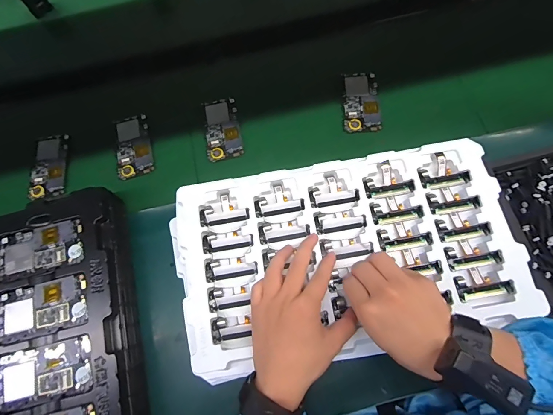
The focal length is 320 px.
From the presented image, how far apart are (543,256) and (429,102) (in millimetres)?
304

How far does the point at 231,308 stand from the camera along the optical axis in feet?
1.359

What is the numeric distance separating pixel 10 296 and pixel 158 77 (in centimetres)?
45.9

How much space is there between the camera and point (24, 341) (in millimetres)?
418

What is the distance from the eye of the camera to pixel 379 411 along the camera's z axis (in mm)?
525

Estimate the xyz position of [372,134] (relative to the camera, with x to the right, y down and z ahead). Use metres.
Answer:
(0.166, -0.128, 0.565)

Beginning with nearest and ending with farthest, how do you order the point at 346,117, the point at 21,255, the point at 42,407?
the point at 42,407 → the point at 21,255 → the point at 346,117

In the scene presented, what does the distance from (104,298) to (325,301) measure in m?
0.296

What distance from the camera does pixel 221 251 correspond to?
43.6cm

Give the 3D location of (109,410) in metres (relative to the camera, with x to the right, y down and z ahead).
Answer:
(-0.205, 0.248, 0.387)

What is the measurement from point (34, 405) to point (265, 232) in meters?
0.364

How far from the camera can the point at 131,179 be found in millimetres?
549

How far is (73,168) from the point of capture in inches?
22.17

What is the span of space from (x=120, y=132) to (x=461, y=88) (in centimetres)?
62.6

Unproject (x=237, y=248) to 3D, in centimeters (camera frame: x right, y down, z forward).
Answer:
(-5.5, 5.7, 44.1)

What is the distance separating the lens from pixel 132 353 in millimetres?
438

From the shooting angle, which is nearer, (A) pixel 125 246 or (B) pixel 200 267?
(B) pixel 200 267

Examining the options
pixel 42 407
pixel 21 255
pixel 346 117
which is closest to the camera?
pixel 42 407

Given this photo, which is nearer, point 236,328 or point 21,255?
point 236,328

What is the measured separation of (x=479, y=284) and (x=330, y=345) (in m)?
0.210

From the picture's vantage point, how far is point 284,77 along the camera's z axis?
2.085 ft

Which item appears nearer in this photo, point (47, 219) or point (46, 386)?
point (46, 386)

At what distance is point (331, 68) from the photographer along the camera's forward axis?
0.616m
